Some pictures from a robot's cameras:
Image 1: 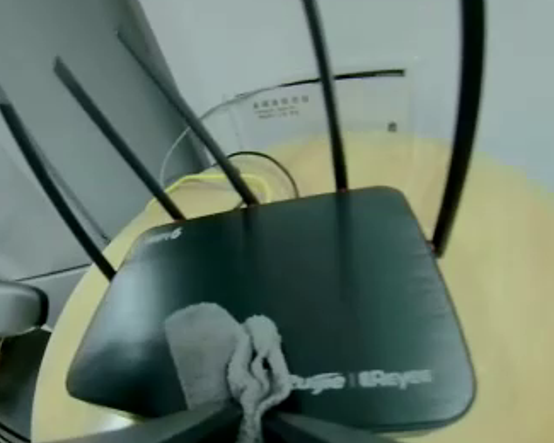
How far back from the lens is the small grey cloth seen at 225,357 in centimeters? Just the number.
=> 11.1
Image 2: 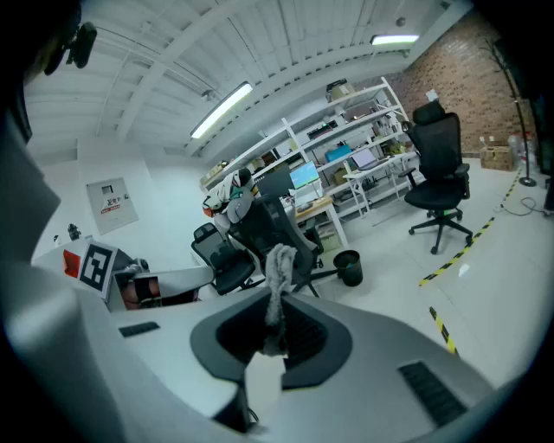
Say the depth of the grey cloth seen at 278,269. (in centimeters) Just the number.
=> 11.1
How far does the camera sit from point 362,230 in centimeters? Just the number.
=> 171.7
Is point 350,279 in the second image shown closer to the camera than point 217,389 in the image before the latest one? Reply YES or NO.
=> NO
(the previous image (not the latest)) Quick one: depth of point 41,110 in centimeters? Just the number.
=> 30.4
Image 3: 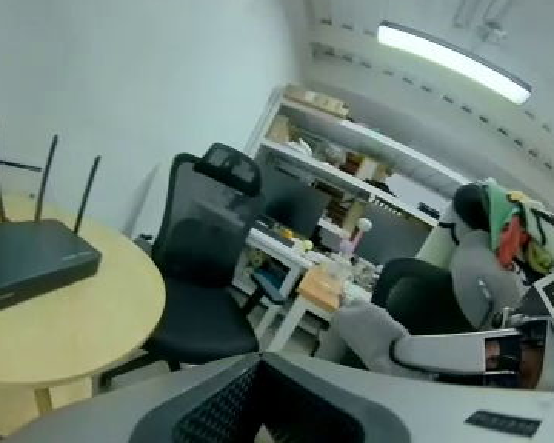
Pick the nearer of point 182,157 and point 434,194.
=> point 182,157
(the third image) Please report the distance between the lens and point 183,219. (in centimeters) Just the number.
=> 105.7
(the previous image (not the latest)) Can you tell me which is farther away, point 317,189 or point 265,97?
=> point 265,97
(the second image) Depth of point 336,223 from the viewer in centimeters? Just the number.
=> 118.7
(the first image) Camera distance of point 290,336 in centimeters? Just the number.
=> 12.5
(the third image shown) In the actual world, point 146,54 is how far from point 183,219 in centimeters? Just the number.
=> 72.4
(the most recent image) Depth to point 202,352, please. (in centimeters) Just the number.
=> 73.2
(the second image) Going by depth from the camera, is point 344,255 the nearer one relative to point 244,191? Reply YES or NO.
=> NO
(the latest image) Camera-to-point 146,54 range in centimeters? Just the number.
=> 70.3
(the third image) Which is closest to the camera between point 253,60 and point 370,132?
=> point 253,60
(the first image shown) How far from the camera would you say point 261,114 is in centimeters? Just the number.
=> 48.2
